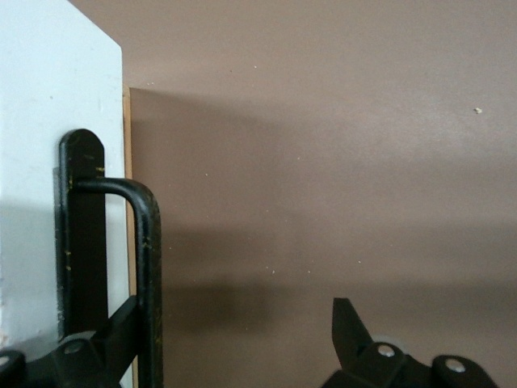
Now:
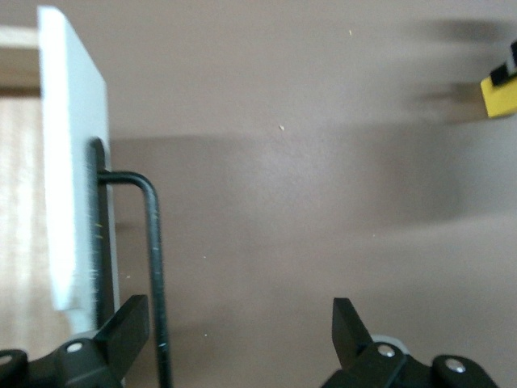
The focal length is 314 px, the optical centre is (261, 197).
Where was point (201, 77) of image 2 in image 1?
[378, 39]
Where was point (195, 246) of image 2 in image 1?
[350, 247]
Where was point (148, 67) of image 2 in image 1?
[314, 27]
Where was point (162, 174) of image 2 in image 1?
[320, 159]
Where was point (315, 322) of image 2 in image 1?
[489, 361]
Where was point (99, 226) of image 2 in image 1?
moved
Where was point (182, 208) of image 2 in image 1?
[339, 202]
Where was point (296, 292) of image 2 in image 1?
[469, 320]
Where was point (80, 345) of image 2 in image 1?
on the gripper
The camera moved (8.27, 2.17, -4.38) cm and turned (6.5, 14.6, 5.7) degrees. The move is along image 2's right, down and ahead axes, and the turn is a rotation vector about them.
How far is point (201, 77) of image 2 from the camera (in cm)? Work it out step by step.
Same point in image 1: (378, 39)
Lens distortion: small
Corrected for the turn = (378, 39) rotated by (-6.5, -14.6, -5.7) degrees = (277, 82)
Shift in x = 277 − 201 = 76 px
Pixels from centre = 277 − 261 = 16 px
Depth = (focal length × move right − pixels from centre × move ahead) / shift = (314 × 8.27 − 16 × (-4.38)) / 76 = (2596.78 − (-70.08)) / 76 = 2666.86 / 76 = 35.1 cm
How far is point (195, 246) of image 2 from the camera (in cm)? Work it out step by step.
Same point in image 1: (350, 247)
Lens distortion: small
Corrected for the turn = (350, 247) rotated by (-6.5, -14.6, -5.7) degrees = (275, 277)
Shift in x = 275 − 195 = 80 px
Pixels from centre = 275 − 261 = 14 px
Depth = (focal length × move right − pixels from centre × move ahead) / shift = (314 × 8.27 − 14 × (-4.38)) / 80 = (2596.78 − (-61.32)) / 80 = 2658.1 / 80 = 33.2 cm
